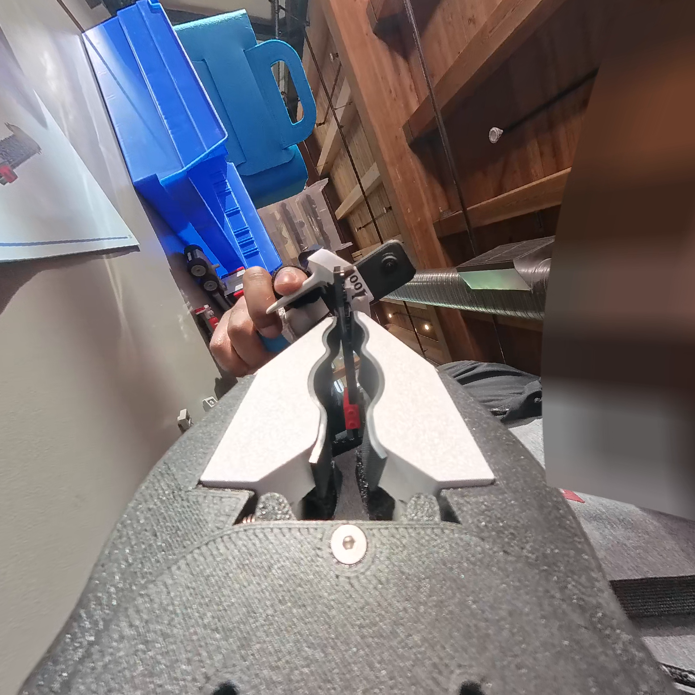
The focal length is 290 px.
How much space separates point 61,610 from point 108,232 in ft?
0.648

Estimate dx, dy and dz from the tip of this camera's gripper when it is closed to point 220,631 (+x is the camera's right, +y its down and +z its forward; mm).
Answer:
(-18, 56, -111)

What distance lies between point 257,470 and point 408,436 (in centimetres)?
3.7

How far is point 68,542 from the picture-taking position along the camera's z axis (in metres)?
0.082

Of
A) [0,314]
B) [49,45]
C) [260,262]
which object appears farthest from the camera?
[260,262]

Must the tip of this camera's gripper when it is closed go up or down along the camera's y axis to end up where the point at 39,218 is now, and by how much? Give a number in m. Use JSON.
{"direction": "up", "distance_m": 0.042}

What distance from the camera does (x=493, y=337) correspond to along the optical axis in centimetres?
423.4

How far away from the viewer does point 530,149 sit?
259.1 cm

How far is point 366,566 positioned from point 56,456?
103 millimetres

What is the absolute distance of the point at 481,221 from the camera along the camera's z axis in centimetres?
314.3

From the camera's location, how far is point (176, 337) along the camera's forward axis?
0.213 meters

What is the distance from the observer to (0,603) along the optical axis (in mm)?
64

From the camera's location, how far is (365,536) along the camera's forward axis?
0.052 metres

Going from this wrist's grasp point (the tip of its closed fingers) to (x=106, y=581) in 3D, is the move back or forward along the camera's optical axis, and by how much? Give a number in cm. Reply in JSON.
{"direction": "back", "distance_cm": 10.3}

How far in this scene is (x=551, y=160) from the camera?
2470 mm

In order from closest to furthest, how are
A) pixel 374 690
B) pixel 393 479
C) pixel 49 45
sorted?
pixel 374 690
pixel 393 479
pixel 49 45

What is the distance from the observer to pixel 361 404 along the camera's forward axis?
0.156 meters

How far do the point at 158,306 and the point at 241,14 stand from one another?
0.745 meters

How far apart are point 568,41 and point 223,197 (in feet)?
9.730

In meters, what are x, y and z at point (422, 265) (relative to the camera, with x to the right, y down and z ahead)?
(1.056, -1.148, 4.101)

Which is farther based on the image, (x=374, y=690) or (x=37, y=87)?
(x=37, y=87)

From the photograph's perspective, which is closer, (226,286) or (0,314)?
(0,314)

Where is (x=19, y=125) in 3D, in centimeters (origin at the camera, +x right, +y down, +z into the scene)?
(-16.8, -11.4, 14.9)

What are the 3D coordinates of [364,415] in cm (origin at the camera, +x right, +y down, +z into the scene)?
(0.9, 3.5, 15.1)

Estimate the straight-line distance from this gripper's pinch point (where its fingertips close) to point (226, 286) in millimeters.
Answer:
279

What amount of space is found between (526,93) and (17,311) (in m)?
3.502

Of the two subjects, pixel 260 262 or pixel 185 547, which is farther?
pixel 260 262
